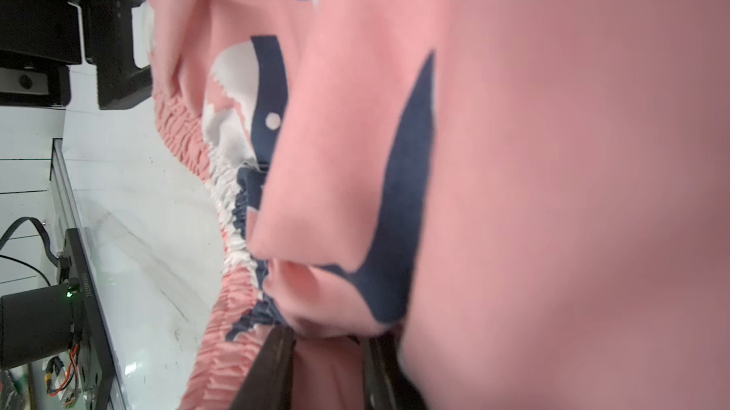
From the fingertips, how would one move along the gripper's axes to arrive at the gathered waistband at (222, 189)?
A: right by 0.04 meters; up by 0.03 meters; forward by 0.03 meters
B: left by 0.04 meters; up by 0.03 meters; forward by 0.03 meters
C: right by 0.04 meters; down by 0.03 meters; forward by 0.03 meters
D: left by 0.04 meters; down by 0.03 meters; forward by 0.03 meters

B

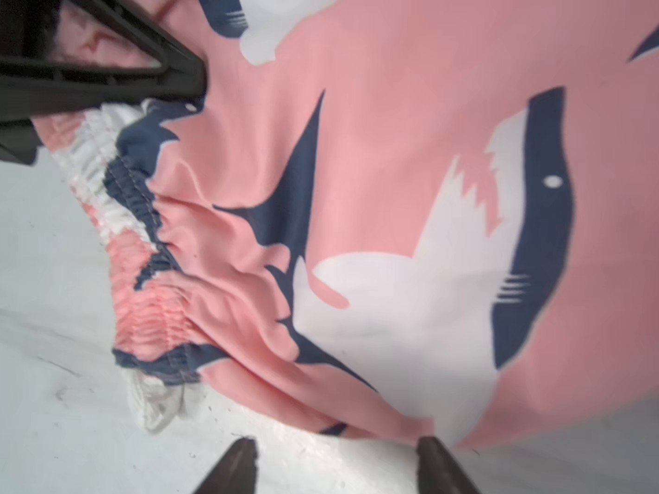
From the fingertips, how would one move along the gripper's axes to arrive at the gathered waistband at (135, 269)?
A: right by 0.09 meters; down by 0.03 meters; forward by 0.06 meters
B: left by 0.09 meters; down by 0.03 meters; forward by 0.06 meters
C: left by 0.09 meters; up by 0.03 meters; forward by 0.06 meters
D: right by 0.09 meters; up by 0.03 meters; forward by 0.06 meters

C

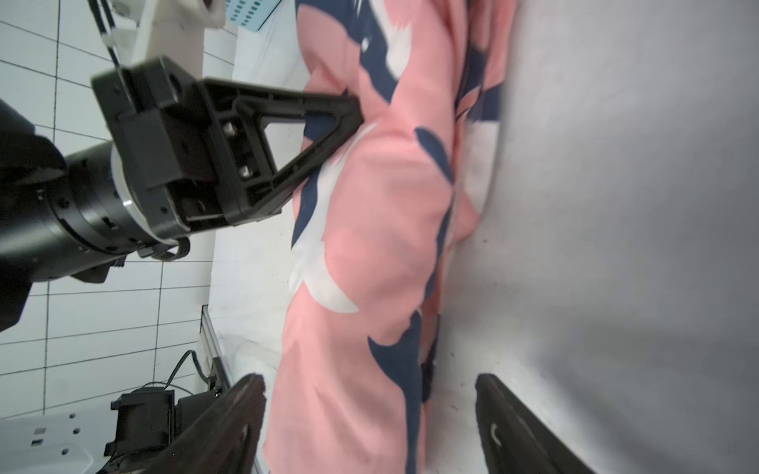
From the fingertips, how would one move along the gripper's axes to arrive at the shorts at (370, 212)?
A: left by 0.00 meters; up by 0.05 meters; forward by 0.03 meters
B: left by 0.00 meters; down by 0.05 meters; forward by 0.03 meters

A

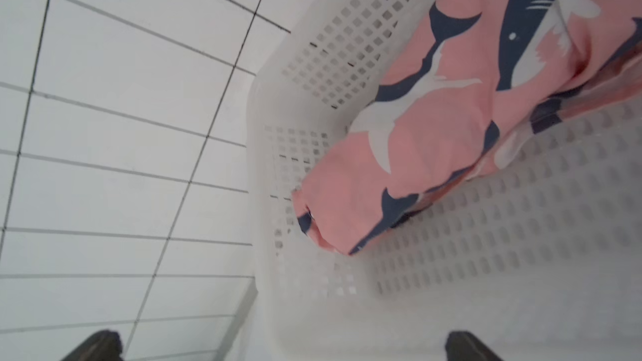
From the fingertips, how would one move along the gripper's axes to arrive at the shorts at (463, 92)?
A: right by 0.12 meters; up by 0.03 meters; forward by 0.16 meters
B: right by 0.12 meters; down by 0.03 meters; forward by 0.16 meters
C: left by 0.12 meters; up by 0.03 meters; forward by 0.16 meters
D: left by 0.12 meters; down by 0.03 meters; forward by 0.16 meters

A

